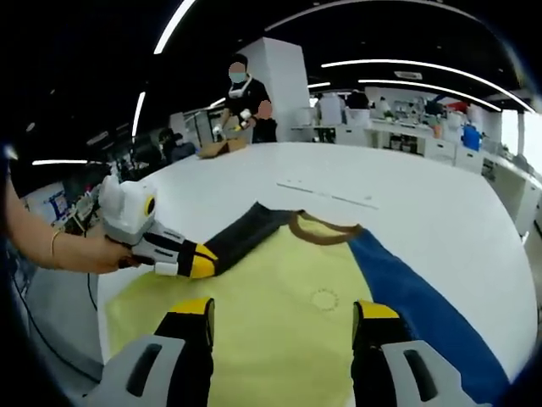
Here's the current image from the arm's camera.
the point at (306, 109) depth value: 87in.
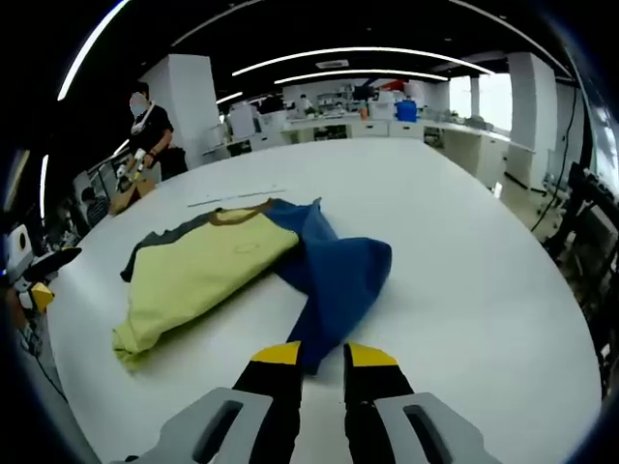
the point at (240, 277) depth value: 8in.
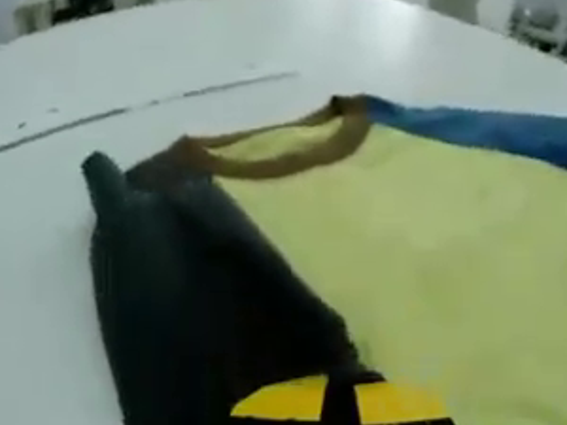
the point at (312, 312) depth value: 5in.
